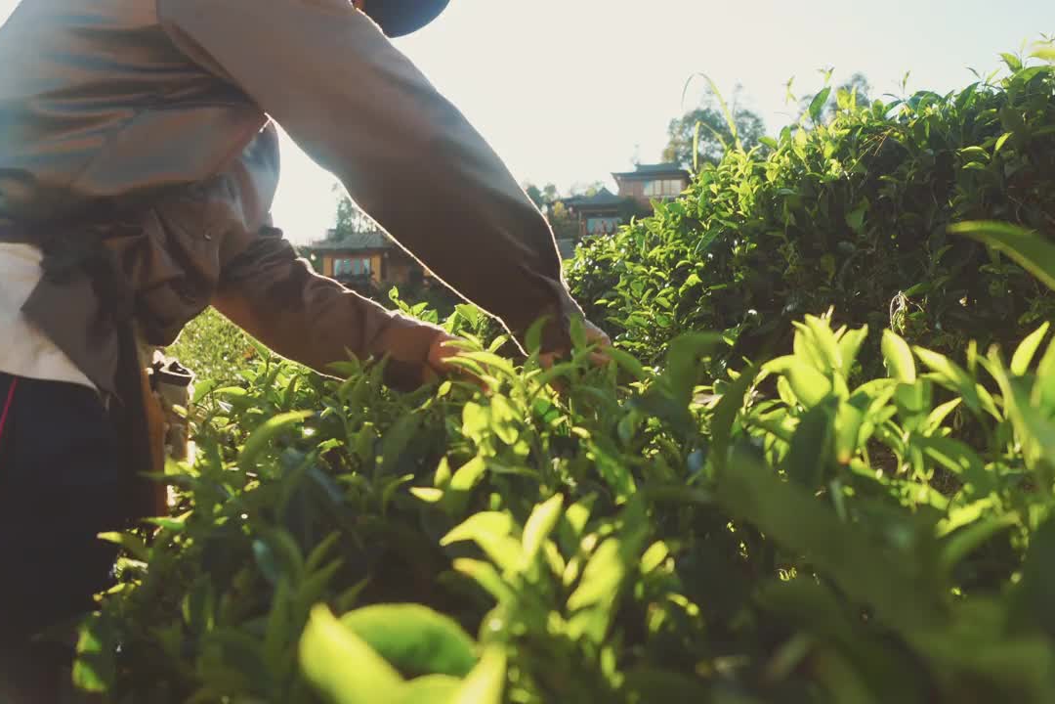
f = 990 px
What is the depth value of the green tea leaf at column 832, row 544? That's 29.4 cm.
